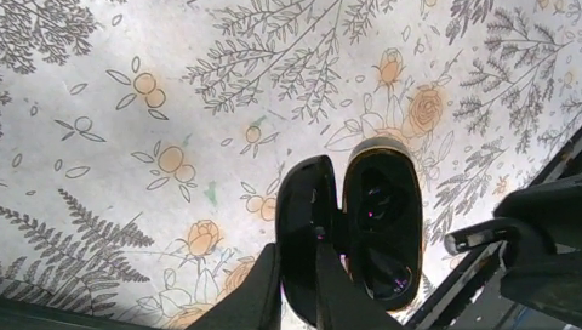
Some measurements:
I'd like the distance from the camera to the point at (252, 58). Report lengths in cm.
25.6 cm.
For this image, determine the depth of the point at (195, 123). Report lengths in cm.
24.9 cm.
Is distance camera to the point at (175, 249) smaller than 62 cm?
Yes.
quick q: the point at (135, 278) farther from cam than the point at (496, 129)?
No.
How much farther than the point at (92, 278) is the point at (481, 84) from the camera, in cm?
9.4 cm.
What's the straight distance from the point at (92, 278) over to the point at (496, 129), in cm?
26.8 cm.
